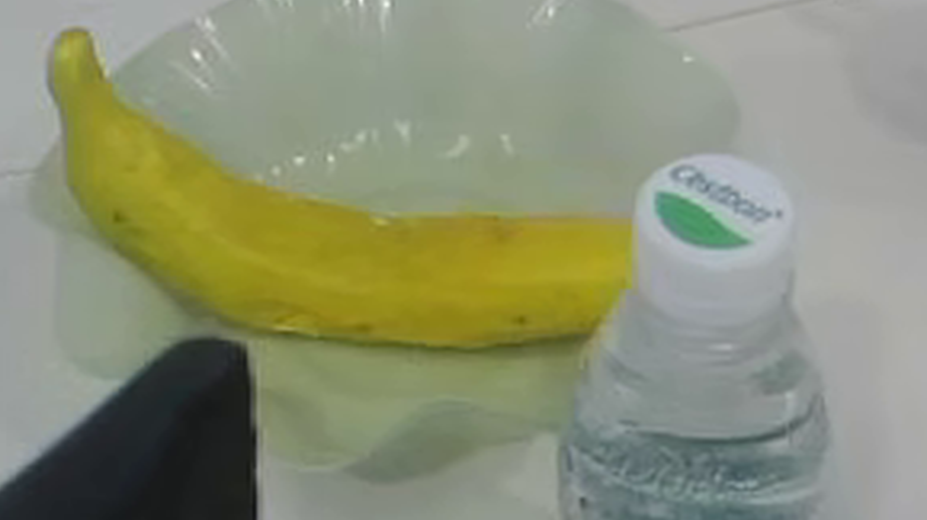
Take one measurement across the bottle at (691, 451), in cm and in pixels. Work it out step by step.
True span ≈ 5.6 cm
Opposite edges: (563, 438), (824, 466)
Apparent span = √((824 − 563)² + (466 − 438)²) = 262 px
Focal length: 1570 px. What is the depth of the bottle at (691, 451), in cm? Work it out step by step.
Distance = focal length × true span / apparent span = 1570 × 5.6 / 262 = 33.6 cm
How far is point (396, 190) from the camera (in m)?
0.558
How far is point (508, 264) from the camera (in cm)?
48.5
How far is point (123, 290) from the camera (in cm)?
47.0
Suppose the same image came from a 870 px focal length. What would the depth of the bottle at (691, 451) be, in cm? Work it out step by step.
Distance = focal length × true span / apparent span = 870 × 5.6 / 262 = 18.6 cm
